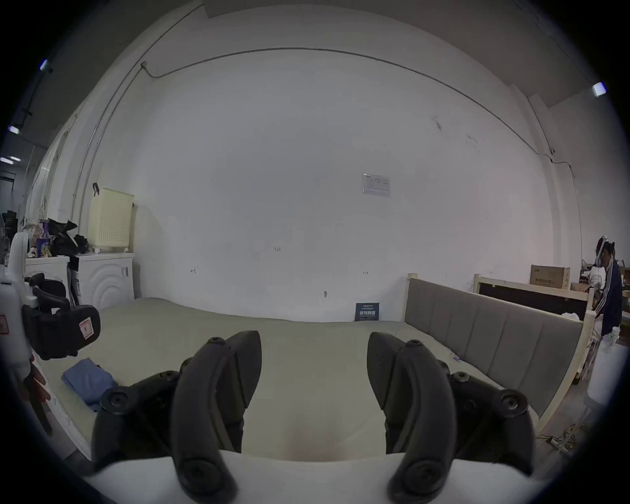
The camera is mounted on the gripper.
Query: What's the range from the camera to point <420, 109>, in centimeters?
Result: 128.5 centimeters
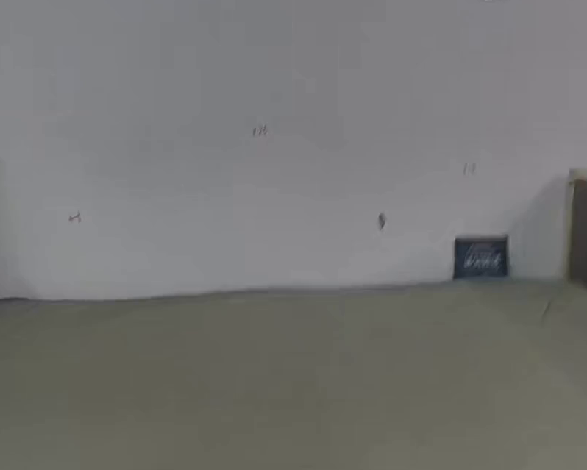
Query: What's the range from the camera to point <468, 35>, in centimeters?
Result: 110.2 centimeters
